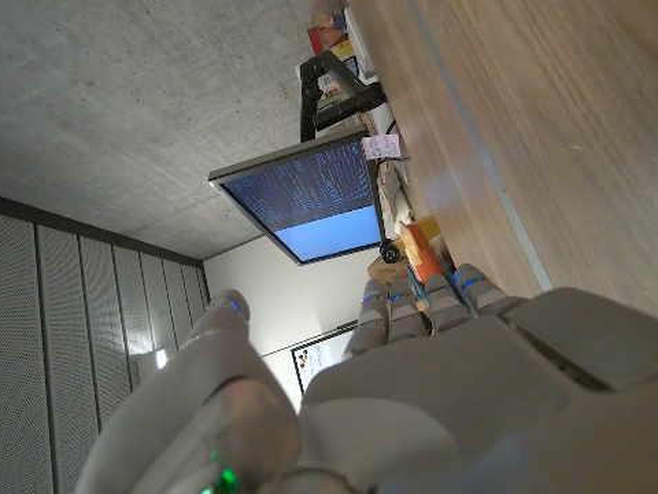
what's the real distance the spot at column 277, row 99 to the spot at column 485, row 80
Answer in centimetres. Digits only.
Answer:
121.1
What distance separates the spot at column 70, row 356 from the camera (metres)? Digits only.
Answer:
1.314
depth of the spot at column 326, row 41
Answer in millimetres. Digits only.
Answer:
994
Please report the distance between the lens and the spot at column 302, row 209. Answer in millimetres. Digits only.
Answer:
865
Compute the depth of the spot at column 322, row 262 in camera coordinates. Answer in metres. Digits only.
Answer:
2.259
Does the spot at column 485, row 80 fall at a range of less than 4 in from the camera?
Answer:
No.
